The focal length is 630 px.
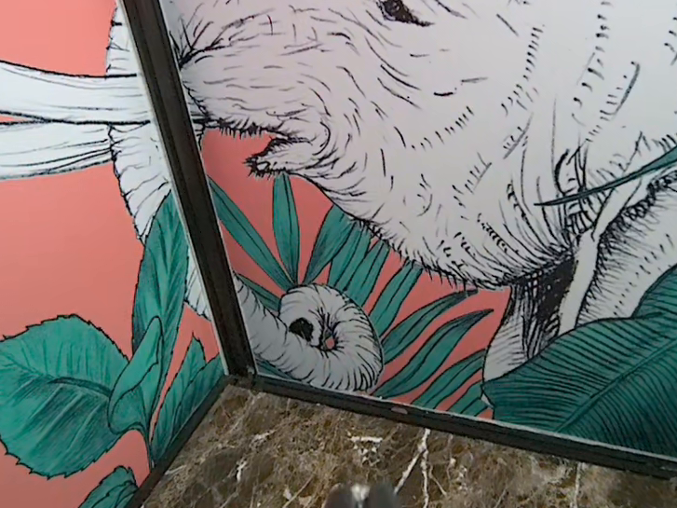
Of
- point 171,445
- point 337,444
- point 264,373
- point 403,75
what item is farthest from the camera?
point 264,373

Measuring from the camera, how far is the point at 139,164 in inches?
30.78

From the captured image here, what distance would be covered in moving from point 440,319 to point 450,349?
0.141 ft

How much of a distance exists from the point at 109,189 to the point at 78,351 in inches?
6.86

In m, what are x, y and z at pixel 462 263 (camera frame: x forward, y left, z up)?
(0.734, -0.145, -0.007)

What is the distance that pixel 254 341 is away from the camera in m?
0.979

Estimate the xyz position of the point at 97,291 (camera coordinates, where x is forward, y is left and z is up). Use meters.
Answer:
(0.751, 0.279, -0.036)

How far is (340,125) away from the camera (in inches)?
27.87

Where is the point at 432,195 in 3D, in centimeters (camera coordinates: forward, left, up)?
(70.3, -10.7, 6.5)

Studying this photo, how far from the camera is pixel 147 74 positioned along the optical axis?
762mm

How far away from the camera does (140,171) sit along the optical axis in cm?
78.3

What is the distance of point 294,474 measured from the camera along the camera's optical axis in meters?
0.784

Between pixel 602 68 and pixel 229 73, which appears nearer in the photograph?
pixel 602 68

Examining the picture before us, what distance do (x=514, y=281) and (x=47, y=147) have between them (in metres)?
0.527

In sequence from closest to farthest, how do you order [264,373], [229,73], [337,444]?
[229,73]
[337,444]
[264,373]

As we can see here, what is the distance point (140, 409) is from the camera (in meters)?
0.835

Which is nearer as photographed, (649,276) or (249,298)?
(649,276)

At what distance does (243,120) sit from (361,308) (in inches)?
10.91

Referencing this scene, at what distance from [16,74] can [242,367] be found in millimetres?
521

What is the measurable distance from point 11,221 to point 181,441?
0.356 meters

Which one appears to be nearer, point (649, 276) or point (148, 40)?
point (649, 276)

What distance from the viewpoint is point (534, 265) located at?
0.695 meters

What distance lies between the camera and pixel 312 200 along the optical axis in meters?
0.786
